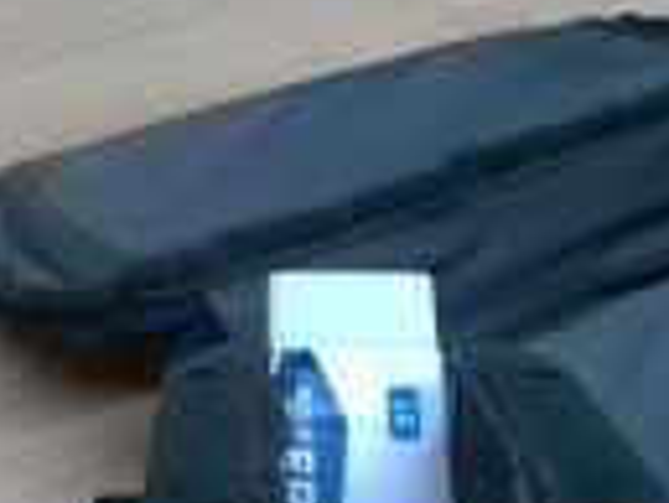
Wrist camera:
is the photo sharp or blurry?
pretty blurry
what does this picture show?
a gripper holding a white eraser-like block with a blue and white sleeve in front of a dark grey fabric case.
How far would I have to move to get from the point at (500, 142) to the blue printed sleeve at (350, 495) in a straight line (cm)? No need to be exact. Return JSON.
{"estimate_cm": 16}
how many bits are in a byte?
eight
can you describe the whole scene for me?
two dark gripper fingers are holding what looks like a white eraser in a blue and white printed sleeve. behind it is a dark grey fabric case or pouch with black trim, lying on a light wood surface.
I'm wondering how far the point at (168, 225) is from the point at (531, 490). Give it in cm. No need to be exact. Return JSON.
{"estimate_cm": 17}
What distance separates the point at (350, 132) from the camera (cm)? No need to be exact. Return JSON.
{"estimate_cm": 28}
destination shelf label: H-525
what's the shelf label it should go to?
H-525
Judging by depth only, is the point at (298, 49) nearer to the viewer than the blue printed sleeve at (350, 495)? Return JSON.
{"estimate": false}
